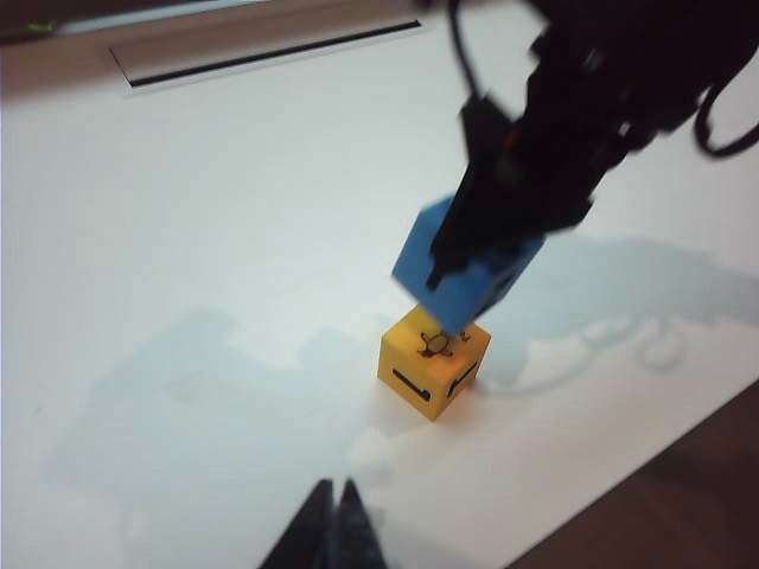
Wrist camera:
(1) distance gripper fingertips→the blue block at <465, 275>, in inches? Answer in JSON.
Solution: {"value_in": 7.2}
(2) How far is the orange block at <433, 360> in front of your fingers, counting only the direction they point, in inches? Answer in JSON.
Solution: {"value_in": 7.9}
(3) Would you say the orange block at <433, 360> is left or right of the gripper? Answer in JSON.
Solution: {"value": "right"}
